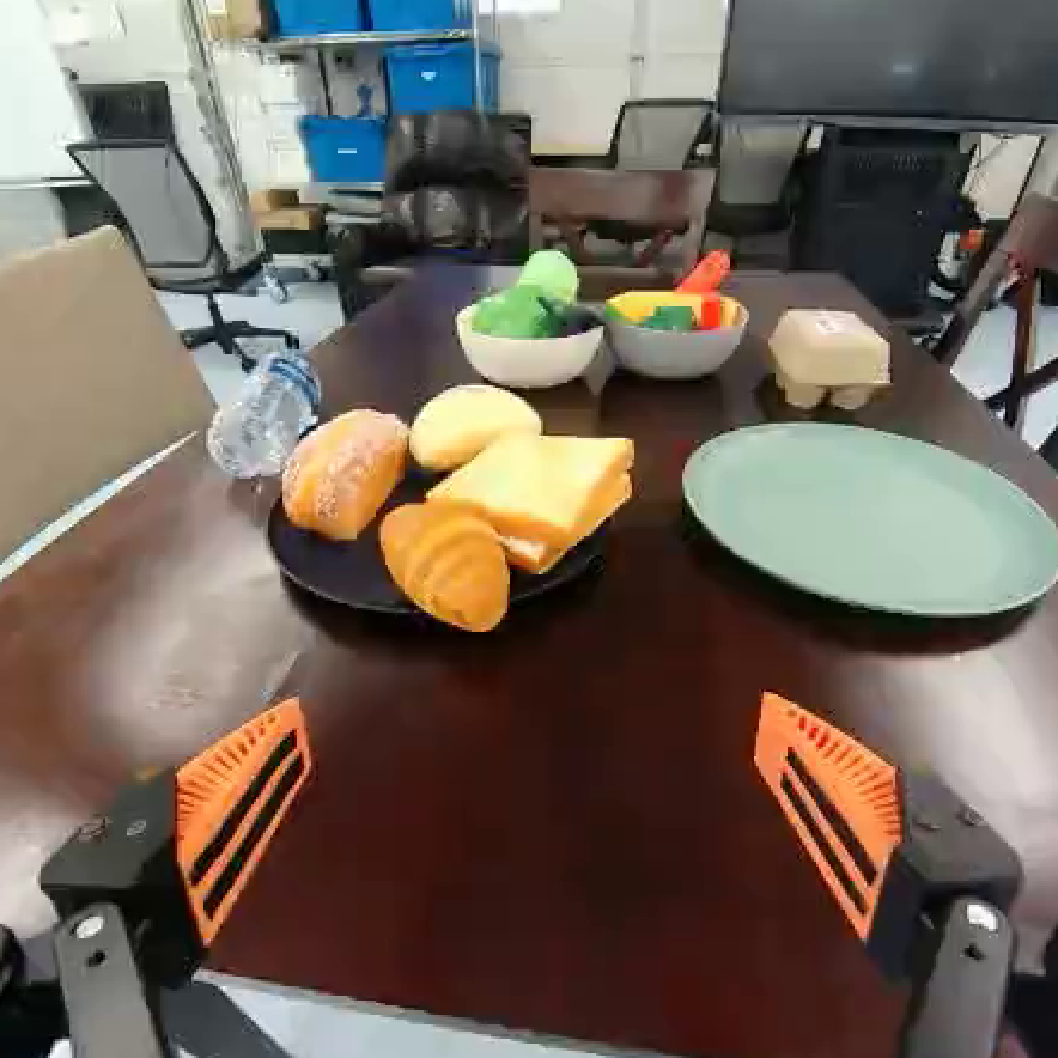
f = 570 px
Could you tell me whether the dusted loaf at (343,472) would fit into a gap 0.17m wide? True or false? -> True.
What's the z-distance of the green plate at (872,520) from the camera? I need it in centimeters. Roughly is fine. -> 41cm.
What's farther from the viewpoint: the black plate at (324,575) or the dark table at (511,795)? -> The black plate.
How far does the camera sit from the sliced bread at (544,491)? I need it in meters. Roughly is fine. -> 0.38m.
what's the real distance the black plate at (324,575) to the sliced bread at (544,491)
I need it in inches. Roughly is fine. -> 6in.
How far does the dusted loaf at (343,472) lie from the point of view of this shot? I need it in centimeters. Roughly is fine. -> 39cm.
